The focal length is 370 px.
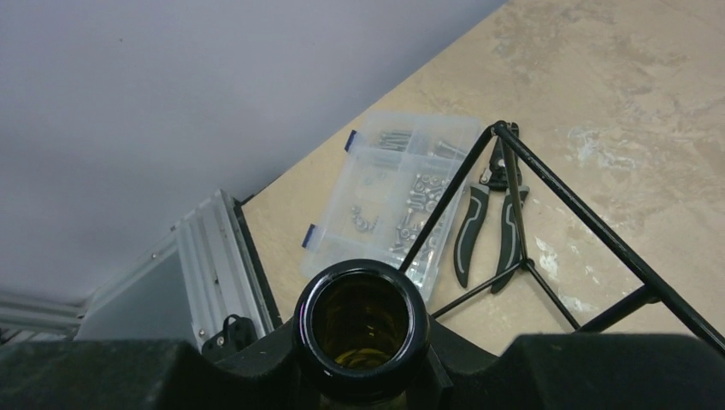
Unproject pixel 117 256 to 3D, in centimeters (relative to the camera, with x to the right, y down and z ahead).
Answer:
(-36.6, 6.9, 53.5)

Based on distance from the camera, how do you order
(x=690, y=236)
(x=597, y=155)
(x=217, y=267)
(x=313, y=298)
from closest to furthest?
(x=313, y=298) < (x=690, y=236) < (x=597, y=155) < (x=217, y=267)

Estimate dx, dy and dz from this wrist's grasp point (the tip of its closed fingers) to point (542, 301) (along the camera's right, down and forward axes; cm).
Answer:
(15.0, 4.3, 16.8)

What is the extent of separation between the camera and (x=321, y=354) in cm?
7.9

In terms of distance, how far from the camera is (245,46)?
40.3 cm

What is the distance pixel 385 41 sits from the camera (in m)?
0.473

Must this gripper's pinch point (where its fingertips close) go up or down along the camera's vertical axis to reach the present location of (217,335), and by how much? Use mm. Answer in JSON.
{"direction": "down", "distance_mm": 110}

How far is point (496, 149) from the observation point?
378mm

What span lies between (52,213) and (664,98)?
2.206ft

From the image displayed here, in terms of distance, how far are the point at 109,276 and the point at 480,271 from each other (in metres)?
0.540

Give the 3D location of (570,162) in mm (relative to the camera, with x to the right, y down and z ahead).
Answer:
(191, -44, 350)

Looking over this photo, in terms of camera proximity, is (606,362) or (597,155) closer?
(606,362)

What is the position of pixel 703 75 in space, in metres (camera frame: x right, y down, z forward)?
(0.302, -0.121, 0.332)

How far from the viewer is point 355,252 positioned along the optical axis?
0.376 m

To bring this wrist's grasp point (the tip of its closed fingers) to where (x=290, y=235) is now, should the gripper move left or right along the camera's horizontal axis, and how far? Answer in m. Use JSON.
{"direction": "left", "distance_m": 0.094}

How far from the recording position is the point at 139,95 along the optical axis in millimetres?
392

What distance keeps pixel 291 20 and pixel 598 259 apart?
0.385m

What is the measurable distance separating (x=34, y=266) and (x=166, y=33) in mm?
370

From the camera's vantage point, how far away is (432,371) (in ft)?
0.212

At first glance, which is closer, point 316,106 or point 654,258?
point 654,258

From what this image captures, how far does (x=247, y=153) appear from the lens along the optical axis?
506mm

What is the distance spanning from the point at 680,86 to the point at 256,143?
1.538 feet

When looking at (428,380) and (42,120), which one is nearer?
(428,380)

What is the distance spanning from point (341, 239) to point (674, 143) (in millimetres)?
313

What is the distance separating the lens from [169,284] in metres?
0.503

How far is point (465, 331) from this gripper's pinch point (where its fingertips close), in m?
0.217

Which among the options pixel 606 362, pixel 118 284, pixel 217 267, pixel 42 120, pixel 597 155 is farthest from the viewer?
pixel 118 284
